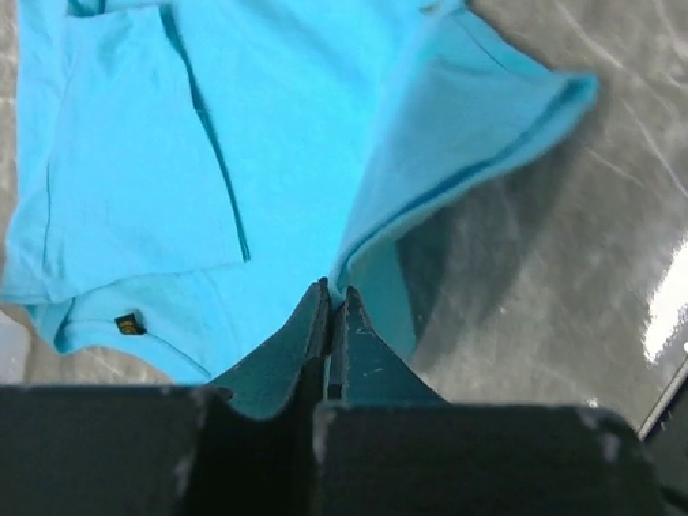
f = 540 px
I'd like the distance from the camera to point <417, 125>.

21.9cm

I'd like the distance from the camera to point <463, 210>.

26.7cm

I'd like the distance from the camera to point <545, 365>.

26.4cm

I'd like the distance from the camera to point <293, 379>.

8.4cm

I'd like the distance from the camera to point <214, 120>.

32.2cm

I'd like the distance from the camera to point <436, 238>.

27.6cm

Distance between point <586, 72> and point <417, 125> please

8.2cm

